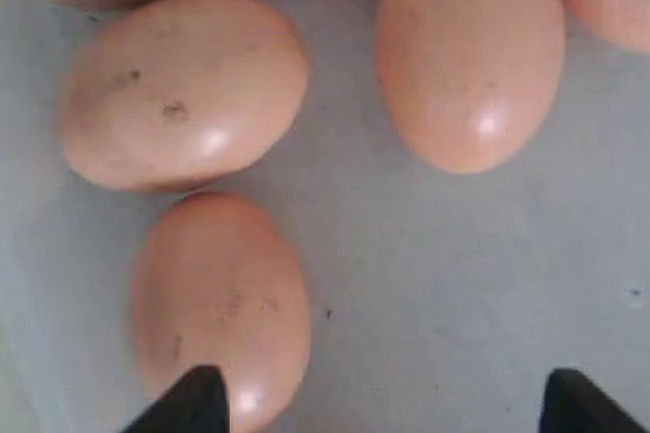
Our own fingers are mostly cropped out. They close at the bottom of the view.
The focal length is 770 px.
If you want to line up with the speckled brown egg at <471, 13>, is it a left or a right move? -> right
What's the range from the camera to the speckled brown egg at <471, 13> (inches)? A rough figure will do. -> 6
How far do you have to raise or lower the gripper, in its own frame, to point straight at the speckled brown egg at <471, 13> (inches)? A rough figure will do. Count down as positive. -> -2
